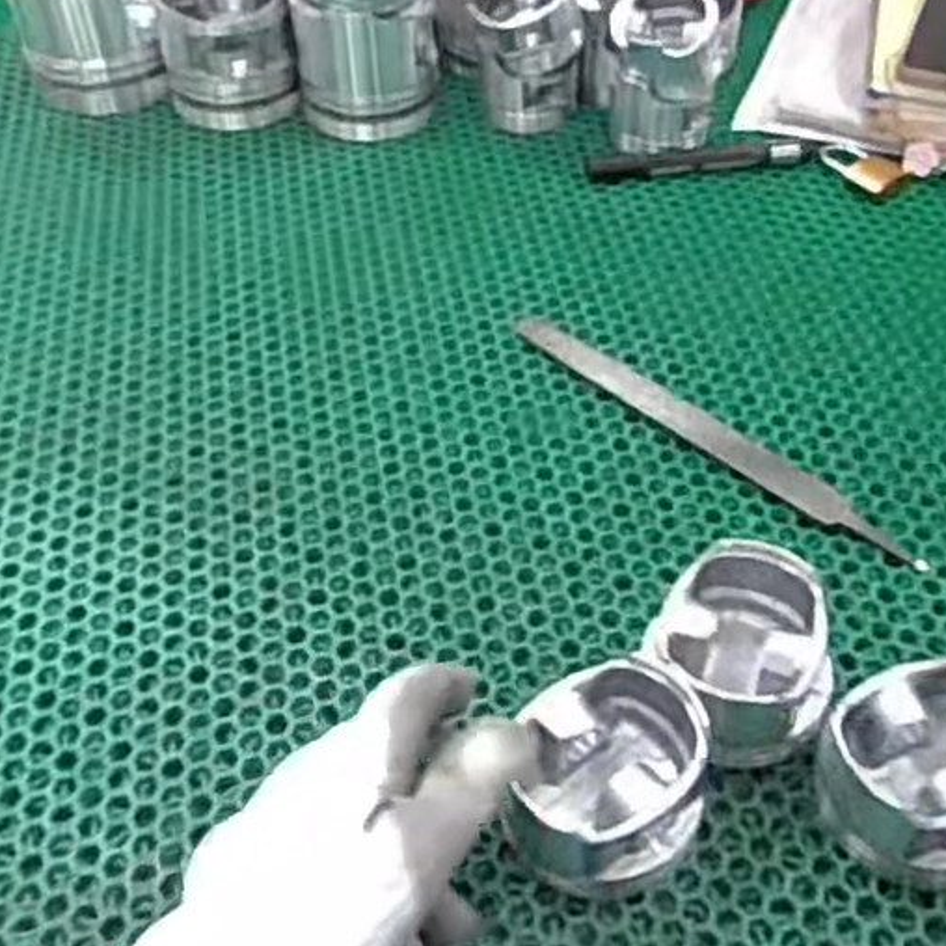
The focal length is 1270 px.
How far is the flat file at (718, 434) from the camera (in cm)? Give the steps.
Opposite edges: (519, 323), (926, 567)
True span ≈ 22.8 cm
Apparent span = √((926 - 519)² + (567 - 323)²) = 475 px
Depth = focal length · true span / apparent span = 1270 · 22.8 / 475 = 61.0 cm
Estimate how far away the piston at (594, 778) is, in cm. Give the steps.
Opposite edges: (607, 661), (605, 898)
True span ≈ 8.7 cm
Apparent span = √((607 - 605)² + (898 - 661)²) = 237 px
Depth = focal length · true span / apparent span = 1270 · 8.7 / 237 = 46.6 cm
